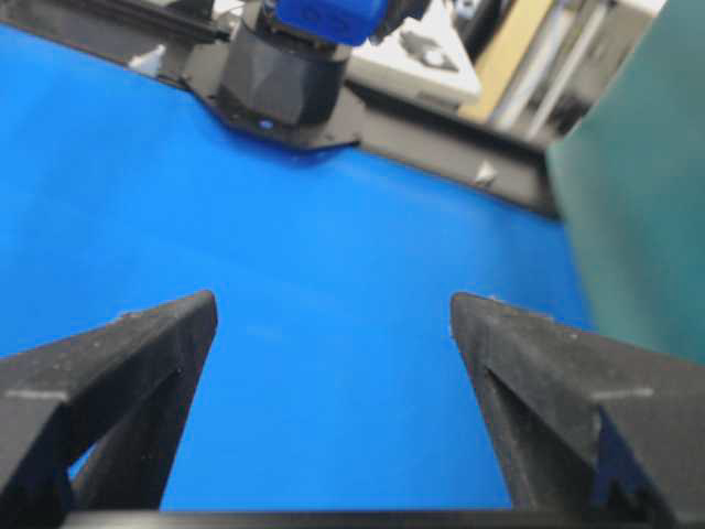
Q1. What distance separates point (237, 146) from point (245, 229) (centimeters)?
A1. Approx. 12.7 cm.

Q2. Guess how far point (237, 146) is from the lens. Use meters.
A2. Approx. 0.701 m.

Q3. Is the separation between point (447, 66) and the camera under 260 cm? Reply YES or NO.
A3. YES.

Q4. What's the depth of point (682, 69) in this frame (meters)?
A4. Approx. 0.742 m.

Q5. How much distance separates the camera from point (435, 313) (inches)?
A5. Approx. 24.7 in.

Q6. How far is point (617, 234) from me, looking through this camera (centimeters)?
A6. Approx. 73.4 cm.

